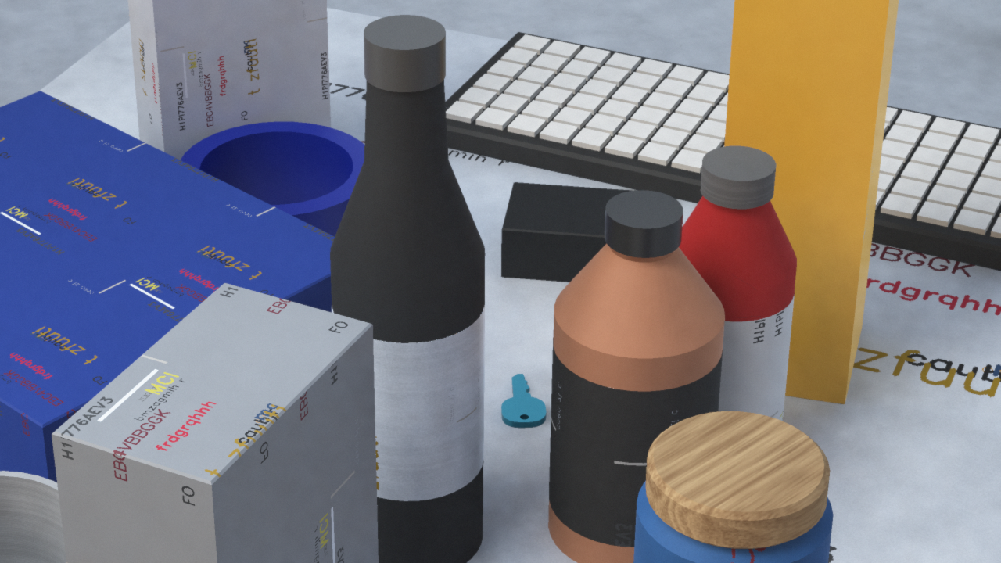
how far past the key seen at (522, 406) is the keyboard seen at (684, 120), depth-wise
(in metres) -> 0.211 meters
For the log: distance between point (286, 195) and the bottle seen at (417, 301)? (in metres) -> 0.332 meters
What depth does the camera see the bottle seen at (417, 301) at? (in metres) -> 0.843 meters
Need depth of the jar seen at (733, 493) from the camera. (in metres) -> 0.720 meters
How far back from the lens is point (830, 304)? (in metres) -> 0.997 meters
Length of the straight line joining the key seen at (522, 406) and the keyboard seen at (684, 120)? (in metres) -> 0.271 meters
At what distance from the camera does point (636, 117) appear? (in metres) -> 1.227 meters
